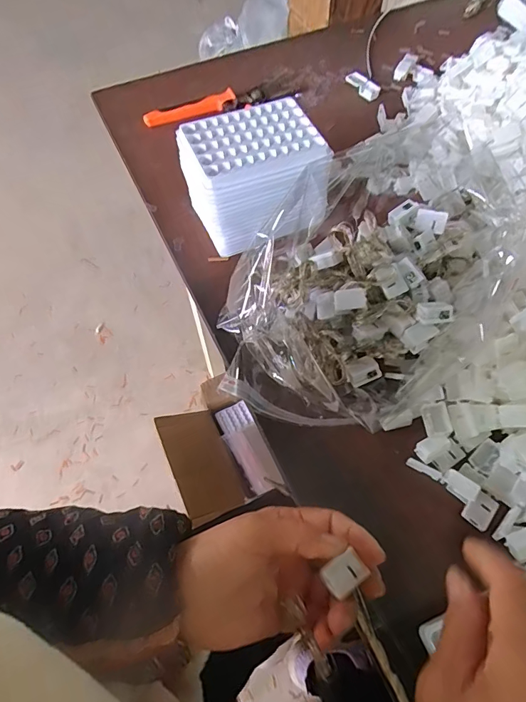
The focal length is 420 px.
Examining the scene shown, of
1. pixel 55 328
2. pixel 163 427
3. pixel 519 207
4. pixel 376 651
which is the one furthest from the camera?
pixel 55 328

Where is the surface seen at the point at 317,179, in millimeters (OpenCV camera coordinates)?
(55, -174, 423)

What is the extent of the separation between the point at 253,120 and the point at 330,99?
24.4cm

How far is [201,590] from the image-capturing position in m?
0.249

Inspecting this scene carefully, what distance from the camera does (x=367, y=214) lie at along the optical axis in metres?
0.375

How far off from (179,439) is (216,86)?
0.624 m

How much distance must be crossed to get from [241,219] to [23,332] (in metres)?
1.093

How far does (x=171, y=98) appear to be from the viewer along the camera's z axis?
1.871 ft

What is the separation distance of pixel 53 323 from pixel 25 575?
3.772 feet

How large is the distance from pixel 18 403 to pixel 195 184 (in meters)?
0.951

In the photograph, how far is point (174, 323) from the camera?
125.4 centimetres

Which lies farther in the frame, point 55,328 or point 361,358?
point 55,328

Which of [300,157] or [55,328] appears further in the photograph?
[55,328]

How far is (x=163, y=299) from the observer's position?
1.303 metres

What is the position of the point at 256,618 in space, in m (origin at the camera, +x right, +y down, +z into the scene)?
(-0.004, 0.167, 0.261)

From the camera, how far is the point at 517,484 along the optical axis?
0.327 metres

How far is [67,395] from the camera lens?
1.155 meters

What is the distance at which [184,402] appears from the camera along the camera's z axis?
114.8cm

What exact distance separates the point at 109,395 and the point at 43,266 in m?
0.569

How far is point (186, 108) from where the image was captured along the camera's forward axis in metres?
0.564

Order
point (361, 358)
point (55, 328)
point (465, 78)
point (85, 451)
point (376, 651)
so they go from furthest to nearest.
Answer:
point (55, 328) → point (85, 451) → point (465, 78) → point (361, 358) → point (376, 651)

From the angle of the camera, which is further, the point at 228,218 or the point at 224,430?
the point at 224,430

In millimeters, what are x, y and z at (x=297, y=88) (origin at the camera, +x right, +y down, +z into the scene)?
(50, -381, 605)
